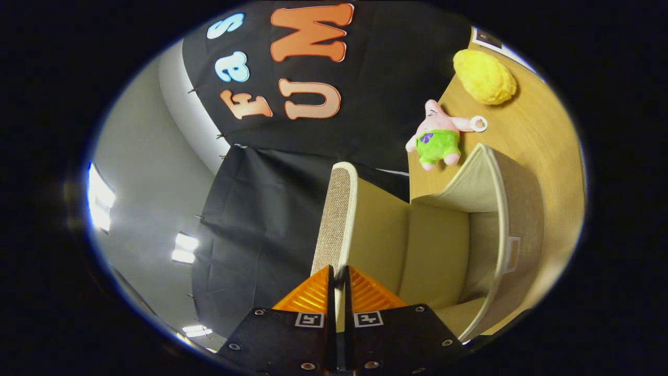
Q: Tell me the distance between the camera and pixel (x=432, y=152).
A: 14.9 in.
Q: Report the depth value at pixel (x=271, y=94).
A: 26.0 in.
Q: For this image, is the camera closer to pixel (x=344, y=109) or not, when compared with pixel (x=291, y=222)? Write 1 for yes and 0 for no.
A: 1
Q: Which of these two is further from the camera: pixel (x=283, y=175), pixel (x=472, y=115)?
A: Pixel (x=283, y=175).
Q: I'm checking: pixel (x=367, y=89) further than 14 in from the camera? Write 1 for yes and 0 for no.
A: 1
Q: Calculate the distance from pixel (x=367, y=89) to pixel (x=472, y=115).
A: 17.6 in.
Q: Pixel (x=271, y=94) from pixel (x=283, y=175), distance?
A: 22.5 in.
